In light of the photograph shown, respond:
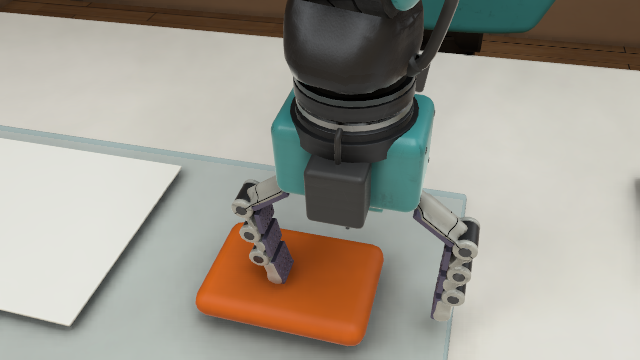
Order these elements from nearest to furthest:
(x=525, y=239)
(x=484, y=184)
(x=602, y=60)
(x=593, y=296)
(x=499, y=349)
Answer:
(x=499, y=349) → (x=593, y=296) → (x=525, y=239) → (x=484, y=184) → (x=602, y=60)

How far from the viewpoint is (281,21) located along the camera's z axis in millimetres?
2479

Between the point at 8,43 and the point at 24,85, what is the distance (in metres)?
0.135

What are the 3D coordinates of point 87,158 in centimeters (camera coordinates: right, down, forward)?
(-23.7, -2.2, 56.7)

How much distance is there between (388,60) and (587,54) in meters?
2.190

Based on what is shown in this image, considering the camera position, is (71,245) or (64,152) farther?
(64,152)

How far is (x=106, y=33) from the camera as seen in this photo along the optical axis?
2.622 ft

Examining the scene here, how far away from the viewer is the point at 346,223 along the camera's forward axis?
29.5 centimetres

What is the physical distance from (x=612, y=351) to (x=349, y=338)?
0.186 metres

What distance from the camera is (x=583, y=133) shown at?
1.893ft

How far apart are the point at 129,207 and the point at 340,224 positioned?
282 mm

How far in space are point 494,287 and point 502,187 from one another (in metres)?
0.120

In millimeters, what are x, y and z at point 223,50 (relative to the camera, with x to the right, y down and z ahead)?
(-129, -173, 745)

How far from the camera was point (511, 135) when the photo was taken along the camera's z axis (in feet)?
1.902

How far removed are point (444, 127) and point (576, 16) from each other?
1870 millimetres

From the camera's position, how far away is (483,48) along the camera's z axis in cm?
221.8

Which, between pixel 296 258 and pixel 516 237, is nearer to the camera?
pixel 296 258

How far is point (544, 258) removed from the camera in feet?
1.497

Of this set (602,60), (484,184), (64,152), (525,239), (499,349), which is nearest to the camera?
(499,349)

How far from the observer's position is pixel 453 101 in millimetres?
631

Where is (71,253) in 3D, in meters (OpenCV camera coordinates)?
(-0.210, 0.062, 0.470)

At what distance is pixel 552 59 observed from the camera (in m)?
2.131

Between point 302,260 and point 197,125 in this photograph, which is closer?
point 302,260
